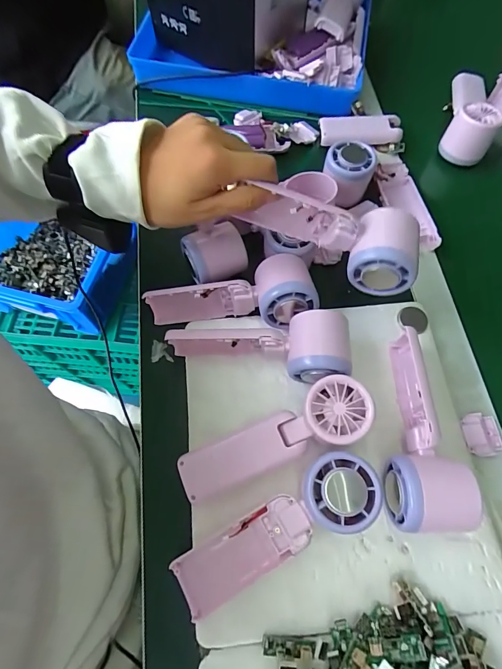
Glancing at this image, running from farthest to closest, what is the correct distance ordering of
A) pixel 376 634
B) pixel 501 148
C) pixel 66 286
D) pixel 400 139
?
pixel 66 286
pixel 501 148
pixel 400 139
pixel 376 634

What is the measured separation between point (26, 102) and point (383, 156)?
0.402 m

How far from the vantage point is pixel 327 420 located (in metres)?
0.298

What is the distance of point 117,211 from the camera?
0.299 m

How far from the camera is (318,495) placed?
0.898 ft

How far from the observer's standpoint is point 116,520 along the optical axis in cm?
39.3

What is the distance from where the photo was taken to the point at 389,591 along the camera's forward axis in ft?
0.960

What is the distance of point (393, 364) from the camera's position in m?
0.359

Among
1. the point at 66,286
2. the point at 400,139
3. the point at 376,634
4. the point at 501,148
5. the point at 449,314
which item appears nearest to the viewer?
the point at 376,634

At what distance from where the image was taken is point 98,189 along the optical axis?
286 mm

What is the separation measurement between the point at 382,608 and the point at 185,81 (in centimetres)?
61.2

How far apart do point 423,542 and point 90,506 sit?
1.015 ft

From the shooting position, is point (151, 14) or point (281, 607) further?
point (151, 14)

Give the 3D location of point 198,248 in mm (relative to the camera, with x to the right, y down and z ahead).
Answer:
(-51, -84, 362)

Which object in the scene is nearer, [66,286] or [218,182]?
[218,182]

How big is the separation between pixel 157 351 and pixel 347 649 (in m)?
0.287

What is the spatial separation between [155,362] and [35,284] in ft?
1.412

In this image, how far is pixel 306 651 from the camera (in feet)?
0.895

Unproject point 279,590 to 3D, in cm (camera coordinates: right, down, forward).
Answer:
(2.2, 20.1, 29.1)

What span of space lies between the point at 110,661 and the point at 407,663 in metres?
0.312

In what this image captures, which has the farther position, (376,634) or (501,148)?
(501,148)

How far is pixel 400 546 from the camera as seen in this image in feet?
0.999

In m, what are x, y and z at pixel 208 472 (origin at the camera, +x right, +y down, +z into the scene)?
(-0.035, 0.113, 0.303)
